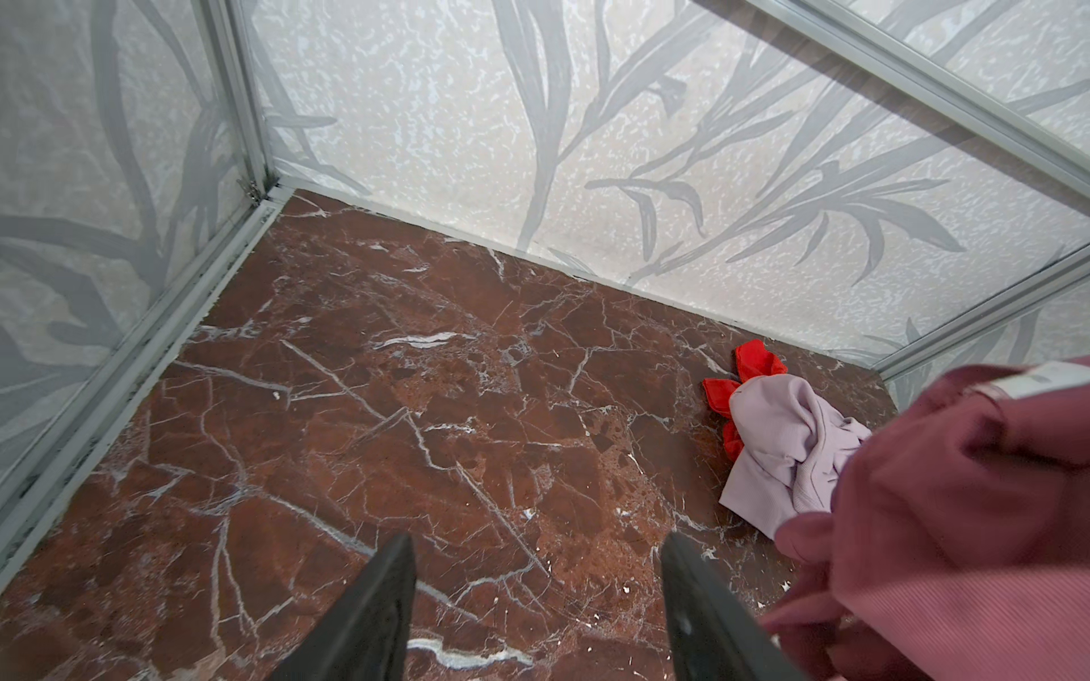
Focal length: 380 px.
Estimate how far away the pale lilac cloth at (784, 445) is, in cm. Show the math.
Physical size ≈ 16.7 cm
Opposite edges: (737, 513), (819, 396)
Size in pixels = √((819 - 737)² + (513 - 396)²) = 143 px
Distance = focal length · physical size / size in pixels = 380 · 16.7 / 143 = 44.4 cm
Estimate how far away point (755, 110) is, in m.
0.48
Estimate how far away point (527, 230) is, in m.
0.62
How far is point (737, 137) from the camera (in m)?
0.50
